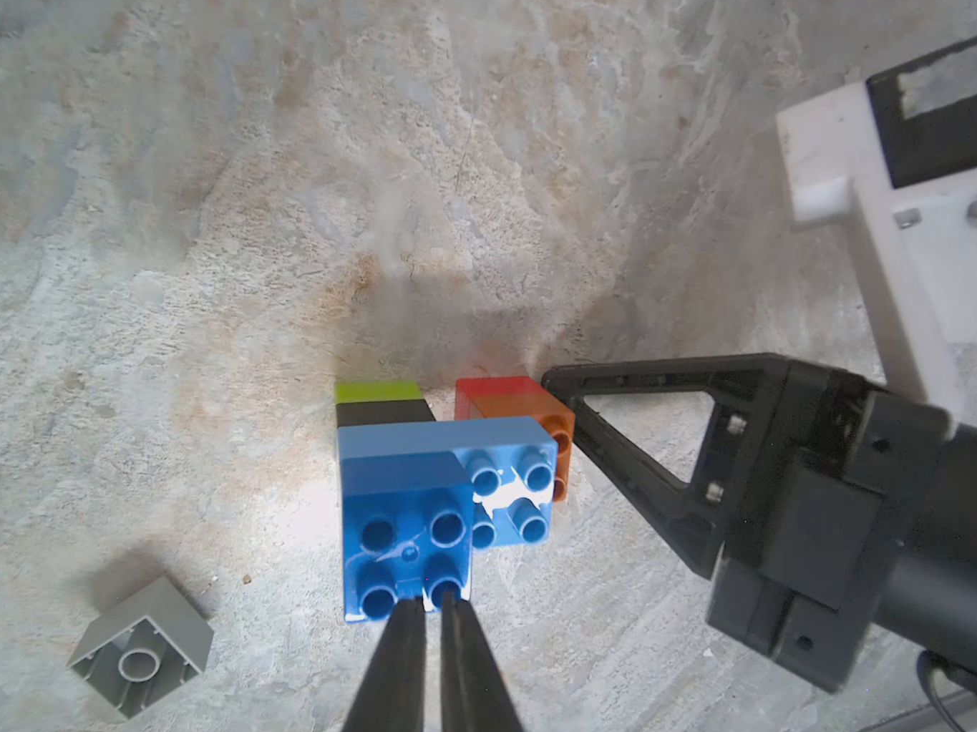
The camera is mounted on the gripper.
sideways move to the dark blue brick @ (x=406, y=532)	Left 0.7cm
sideways move to the grey brick @ (x=144, y=652)	Left 10.0cm
Wrist image vertical direction from the tool axis for the grey brick @ (x=144, y=652)	Down
the dark blue brick @ (x=406, y=532) along-axis offset from the jaw tips	2.2cm
approach-axis distance from the gripper tips to the grey brick @ (x=144, y=652)	4.1cm
